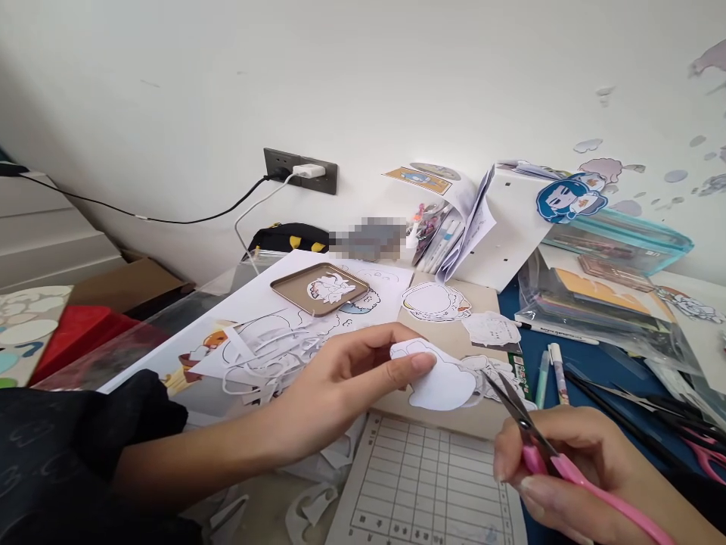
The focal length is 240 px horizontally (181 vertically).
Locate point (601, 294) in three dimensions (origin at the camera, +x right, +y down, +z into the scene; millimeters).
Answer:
(316, 39, 272)

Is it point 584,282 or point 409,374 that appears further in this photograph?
point 584,282

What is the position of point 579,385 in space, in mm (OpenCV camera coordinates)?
(240, 168, 235)

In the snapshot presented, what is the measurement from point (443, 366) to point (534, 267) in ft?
1.043

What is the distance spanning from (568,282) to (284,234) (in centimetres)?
61.2

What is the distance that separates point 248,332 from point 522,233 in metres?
0.359

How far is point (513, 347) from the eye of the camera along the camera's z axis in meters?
0.258

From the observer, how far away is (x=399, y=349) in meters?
0.155

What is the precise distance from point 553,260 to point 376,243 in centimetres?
29.1

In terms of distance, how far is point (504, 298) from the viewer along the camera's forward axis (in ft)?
1.180

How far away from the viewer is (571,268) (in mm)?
319

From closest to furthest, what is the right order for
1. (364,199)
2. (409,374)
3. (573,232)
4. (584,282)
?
(409,374) → (584,282) → (573,232) → (364,199)

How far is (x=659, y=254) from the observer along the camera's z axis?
31.3cm

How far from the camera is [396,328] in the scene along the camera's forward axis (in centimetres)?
15.7

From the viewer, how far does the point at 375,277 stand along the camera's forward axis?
1.243 ft

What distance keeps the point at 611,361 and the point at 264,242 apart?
74.9 cm

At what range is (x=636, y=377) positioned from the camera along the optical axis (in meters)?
0.248

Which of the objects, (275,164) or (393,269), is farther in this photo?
(275,164)

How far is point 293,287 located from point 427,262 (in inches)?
8.27

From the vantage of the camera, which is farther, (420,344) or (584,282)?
(584,282)

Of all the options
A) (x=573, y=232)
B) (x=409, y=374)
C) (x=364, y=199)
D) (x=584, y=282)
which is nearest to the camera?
(x=409, y=374)

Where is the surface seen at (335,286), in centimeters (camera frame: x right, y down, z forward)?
(-3.8, 2.6, 35.9)

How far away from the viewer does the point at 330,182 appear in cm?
55.0
